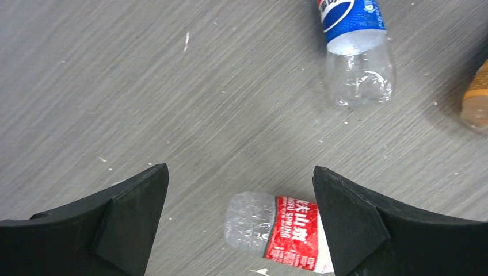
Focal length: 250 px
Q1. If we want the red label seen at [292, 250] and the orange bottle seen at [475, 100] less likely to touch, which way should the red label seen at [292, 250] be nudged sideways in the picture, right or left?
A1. left

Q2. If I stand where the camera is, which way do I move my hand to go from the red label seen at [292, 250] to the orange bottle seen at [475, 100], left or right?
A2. right

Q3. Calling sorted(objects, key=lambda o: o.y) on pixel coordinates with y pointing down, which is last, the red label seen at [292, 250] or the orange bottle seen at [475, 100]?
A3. the red label

